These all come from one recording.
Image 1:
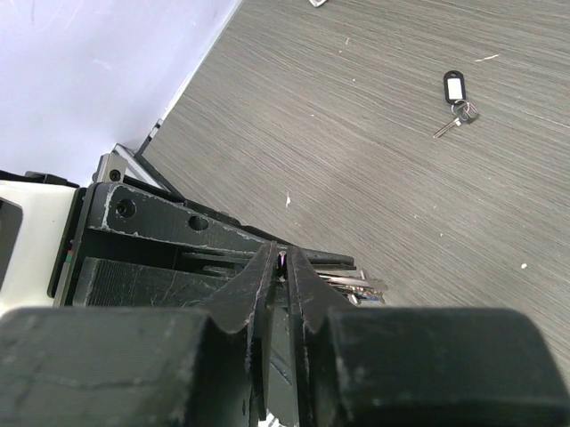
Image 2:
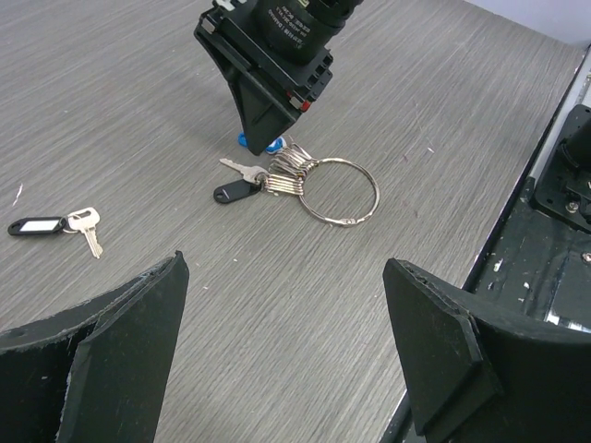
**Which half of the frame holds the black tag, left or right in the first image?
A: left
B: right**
B: right

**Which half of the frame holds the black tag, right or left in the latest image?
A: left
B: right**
A: left

